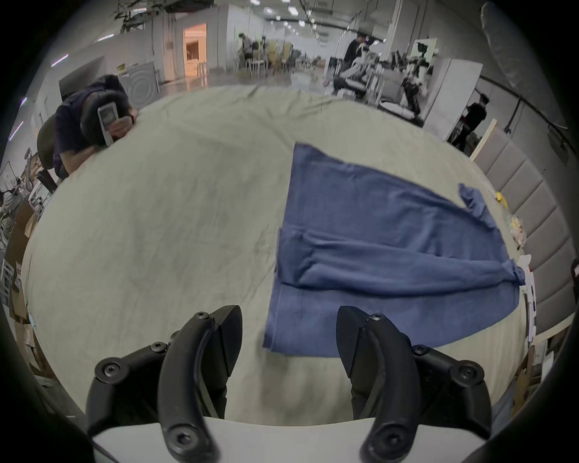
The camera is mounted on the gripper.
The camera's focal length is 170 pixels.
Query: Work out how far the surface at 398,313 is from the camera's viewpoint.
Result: about 14.2 centimeters
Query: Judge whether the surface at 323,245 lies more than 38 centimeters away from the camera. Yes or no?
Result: no
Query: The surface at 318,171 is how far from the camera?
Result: about 24.2 centimeters
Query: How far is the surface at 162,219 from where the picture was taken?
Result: about 17.4 centimeters
